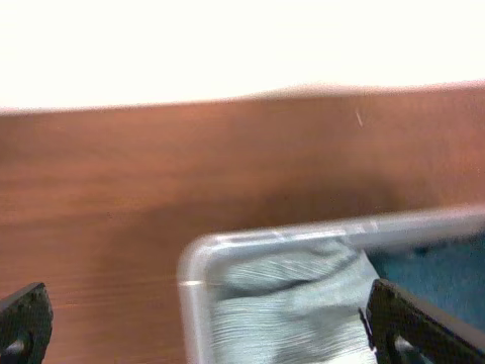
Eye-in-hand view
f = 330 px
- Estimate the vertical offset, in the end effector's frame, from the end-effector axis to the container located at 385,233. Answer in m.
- down by 0.090 metres
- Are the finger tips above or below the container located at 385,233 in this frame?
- below
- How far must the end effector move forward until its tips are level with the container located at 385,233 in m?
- 0.163 metres
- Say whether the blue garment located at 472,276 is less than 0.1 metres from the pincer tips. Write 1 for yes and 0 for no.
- 0
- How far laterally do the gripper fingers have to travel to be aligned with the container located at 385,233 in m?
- right by 0.149 metres
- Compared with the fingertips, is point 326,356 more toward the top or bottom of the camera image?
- bottom
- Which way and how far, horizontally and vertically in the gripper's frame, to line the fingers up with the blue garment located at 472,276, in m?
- right by 0.217 metres and down by 0.117 metres
